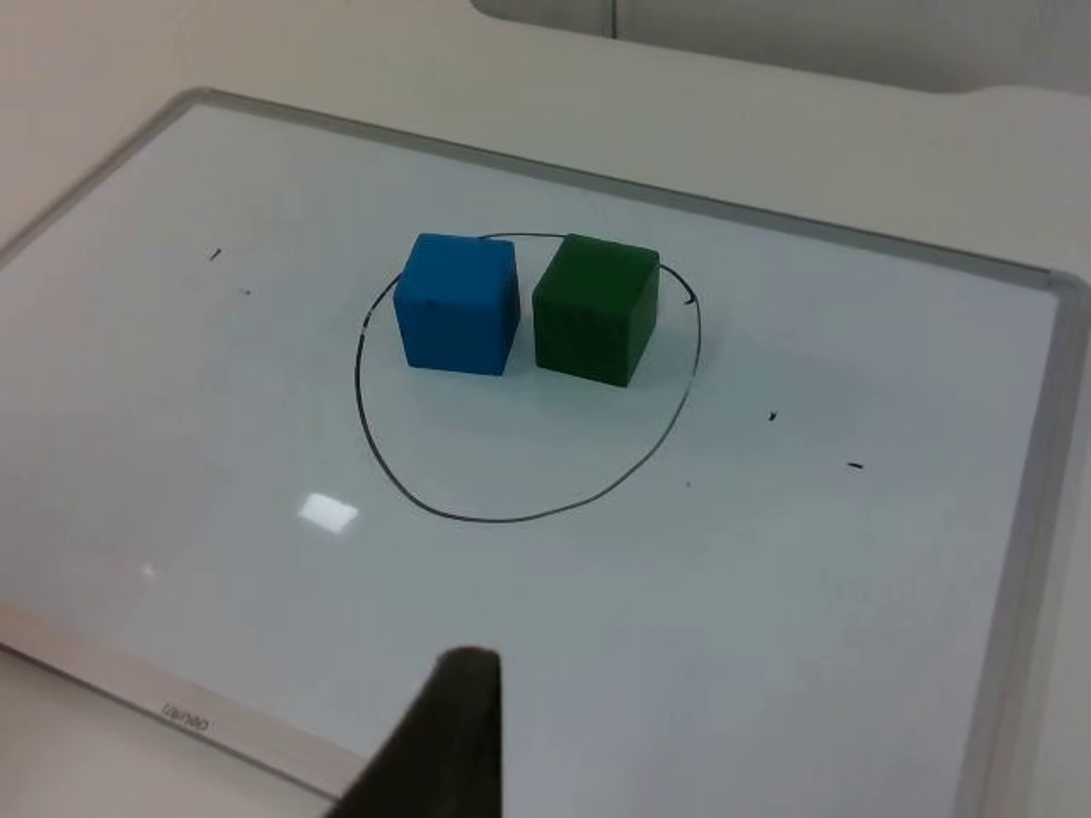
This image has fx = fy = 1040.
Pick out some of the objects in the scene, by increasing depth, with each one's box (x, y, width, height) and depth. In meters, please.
whiteboard: [0, 92, 1086, 726], 0.431 m
green cube: [532, 235, 128, 152], 0.482 m
blue cube: [394, 233, 126, 142], 0.490 m

